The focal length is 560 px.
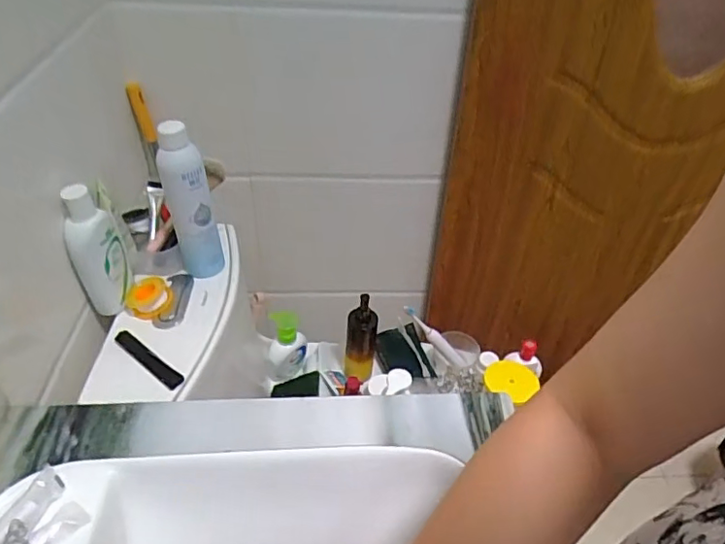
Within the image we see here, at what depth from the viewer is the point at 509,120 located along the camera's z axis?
0.996 m

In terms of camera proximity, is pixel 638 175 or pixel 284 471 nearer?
pixel 284 471

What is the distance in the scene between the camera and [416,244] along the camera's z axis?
1263mm

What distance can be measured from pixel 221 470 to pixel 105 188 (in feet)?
1.882

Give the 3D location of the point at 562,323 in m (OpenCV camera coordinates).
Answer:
(0.490, 0.127, 1.350)

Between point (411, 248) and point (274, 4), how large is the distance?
58.5cm

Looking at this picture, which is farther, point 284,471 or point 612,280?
point 612,280

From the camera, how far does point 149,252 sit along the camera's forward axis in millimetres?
896

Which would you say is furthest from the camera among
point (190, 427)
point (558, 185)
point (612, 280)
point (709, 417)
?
point (612, 280)

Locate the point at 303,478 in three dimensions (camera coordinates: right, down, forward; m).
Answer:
(-0.047, 0.167, 0.455)

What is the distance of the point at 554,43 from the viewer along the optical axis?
35.76 inches

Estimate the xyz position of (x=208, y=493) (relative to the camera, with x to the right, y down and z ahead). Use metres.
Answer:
(-0.121, 0.174, 0.445)

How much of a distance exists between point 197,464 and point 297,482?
0.262 feet

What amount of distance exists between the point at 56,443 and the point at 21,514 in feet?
0.544

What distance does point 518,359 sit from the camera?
1.026 m

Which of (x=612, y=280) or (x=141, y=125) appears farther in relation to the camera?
(x=612, y=280)

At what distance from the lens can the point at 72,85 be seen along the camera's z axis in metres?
0.800

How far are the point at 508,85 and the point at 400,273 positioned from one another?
0.519 m

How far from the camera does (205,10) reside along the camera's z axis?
2.827ft

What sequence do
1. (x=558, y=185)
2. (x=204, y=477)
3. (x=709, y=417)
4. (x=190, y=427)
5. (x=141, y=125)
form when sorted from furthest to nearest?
1. (x=558, y=185)
2. (x=141, y=125)
3. (x=190, y=427)
4. (x=204, y=477)
5. (x=709, y=417)

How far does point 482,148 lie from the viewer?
3.407 feet

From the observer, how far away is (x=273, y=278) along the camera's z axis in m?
1.294

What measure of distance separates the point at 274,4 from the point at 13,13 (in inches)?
15.29
